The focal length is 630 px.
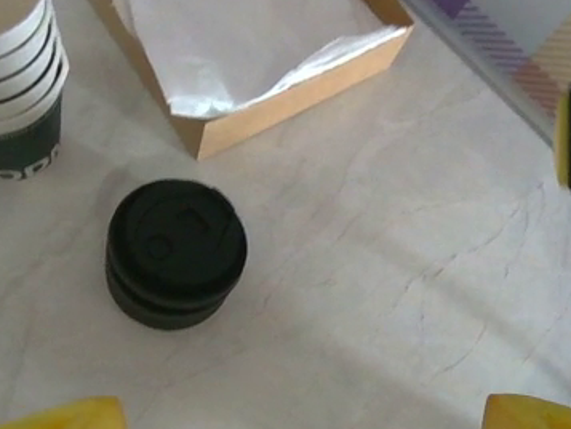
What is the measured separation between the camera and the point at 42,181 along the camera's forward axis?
0.458m

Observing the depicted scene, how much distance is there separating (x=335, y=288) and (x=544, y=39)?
1.135 ft

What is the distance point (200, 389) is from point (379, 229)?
18.6 cm

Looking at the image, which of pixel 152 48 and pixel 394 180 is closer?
pixel 152 48

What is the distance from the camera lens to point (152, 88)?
1.622ft

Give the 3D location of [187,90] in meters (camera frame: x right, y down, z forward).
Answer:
(-0.066, -0.085, 0.427)

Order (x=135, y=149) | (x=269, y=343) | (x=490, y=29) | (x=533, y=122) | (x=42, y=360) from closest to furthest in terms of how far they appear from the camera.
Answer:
(x=42, y=360) → (x=269, y=343) → (x=135, y=149) → (x=533, y=122) → (x=490, y=29)

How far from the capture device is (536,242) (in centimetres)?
53.5

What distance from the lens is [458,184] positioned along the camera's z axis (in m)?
0.539

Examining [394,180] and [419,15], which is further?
[419,15]

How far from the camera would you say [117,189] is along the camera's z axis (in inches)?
18.45

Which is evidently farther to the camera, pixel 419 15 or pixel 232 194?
pixel 419 15

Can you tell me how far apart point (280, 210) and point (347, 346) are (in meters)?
0.115

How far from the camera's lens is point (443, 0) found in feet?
2.210

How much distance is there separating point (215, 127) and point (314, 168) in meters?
0.099

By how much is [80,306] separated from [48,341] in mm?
30

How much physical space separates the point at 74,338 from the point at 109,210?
9.4 centimetres

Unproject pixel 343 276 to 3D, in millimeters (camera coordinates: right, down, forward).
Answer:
(44, 47, 483)

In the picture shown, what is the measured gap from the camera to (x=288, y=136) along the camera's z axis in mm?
519

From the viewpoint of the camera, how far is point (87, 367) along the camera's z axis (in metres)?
0.418

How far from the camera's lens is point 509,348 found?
0.492m

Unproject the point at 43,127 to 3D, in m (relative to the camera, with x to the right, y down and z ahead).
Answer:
(-0.152, -0.055, 0.395)

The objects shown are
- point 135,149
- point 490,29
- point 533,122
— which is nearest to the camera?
point 135,149
